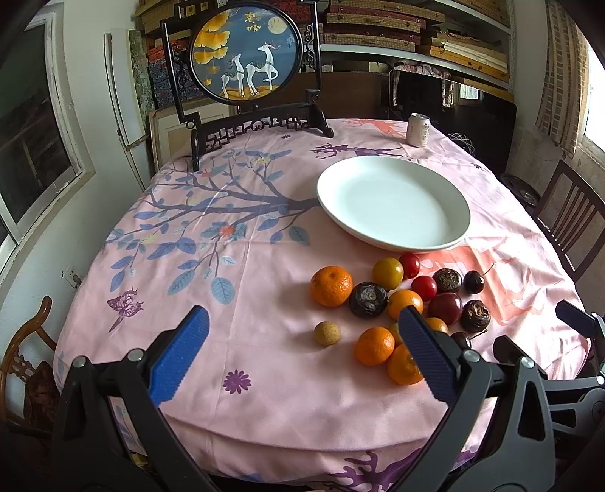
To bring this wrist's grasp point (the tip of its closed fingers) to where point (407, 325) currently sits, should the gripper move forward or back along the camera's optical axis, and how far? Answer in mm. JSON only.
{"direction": "back", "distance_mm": 31}

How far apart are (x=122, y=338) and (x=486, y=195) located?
2.215 feet

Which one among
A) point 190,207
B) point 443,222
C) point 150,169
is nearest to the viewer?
point 443,222

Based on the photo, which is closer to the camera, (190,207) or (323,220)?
(323,220)

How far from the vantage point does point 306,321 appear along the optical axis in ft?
0.755

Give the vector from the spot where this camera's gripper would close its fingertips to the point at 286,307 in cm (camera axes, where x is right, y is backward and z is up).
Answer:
(-1.7, -11.4, -3.8)

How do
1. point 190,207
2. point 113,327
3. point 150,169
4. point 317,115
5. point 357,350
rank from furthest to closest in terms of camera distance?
point 150,169, point 317,115, point 190,207, point 113,327, point 357,350

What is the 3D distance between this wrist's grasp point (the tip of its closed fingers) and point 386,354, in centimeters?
10.6

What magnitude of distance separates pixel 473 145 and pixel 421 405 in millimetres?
1529

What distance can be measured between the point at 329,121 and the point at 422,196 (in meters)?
0.490

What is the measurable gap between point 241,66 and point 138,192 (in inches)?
48.37

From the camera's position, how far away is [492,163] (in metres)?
1.104

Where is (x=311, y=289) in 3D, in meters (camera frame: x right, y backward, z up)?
(0.009, -0.238, -0.052)

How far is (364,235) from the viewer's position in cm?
26.7

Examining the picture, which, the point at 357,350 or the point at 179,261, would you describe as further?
the point at 179,261

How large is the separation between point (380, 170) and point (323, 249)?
0.227 meters

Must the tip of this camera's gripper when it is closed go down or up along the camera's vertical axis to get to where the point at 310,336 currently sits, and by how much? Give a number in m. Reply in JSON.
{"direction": "down", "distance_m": 0.061}

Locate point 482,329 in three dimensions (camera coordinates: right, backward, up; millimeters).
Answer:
(200, -185, -99)

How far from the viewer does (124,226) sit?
0.358m

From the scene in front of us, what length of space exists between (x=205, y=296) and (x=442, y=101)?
1430mm

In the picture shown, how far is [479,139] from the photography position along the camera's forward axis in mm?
1043

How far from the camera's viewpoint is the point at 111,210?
39.80 inches

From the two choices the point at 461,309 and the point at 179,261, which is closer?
the point at 461,309

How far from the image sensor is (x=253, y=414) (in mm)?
157

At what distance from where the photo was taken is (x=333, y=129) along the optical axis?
0.649 m

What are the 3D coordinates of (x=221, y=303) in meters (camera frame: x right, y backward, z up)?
(-0.092, -0.248, -0.073)

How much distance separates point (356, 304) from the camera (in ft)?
0.737
